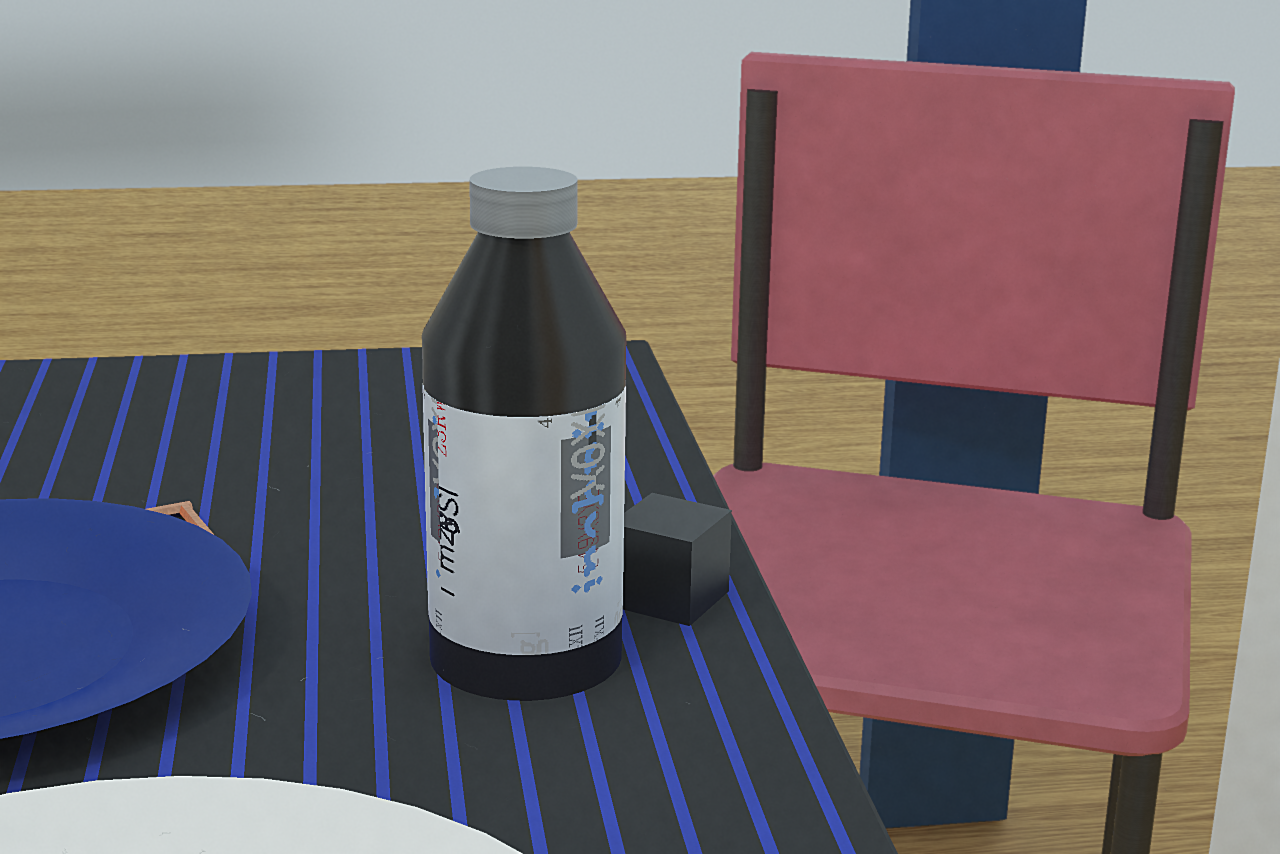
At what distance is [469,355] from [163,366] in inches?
13.49

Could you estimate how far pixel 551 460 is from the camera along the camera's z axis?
532mm

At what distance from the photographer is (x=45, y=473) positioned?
0.71m

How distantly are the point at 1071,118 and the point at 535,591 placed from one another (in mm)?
1201

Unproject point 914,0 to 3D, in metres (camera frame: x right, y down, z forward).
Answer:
(0.255, -0.396, 1.778)

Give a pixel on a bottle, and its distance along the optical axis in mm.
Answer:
[524,452], 530 mm

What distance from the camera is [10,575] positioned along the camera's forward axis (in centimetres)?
62.0

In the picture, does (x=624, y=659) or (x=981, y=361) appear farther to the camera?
(x=981, y=361)

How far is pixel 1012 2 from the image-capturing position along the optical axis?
1771 millimetres

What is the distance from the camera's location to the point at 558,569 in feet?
1.79

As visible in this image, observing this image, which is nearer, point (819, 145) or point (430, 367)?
point (430, 367)

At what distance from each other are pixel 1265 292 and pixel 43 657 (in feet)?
12.36

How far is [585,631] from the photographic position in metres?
0.56

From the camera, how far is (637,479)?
0.72 meters

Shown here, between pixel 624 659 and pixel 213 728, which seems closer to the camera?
pixel 213 728

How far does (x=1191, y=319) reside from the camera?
1.66 m

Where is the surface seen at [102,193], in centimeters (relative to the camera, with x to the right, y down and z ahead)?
(-130.0, -56.5, 463.6)

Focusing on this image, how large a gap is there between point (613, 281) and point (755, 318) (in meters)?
2.27
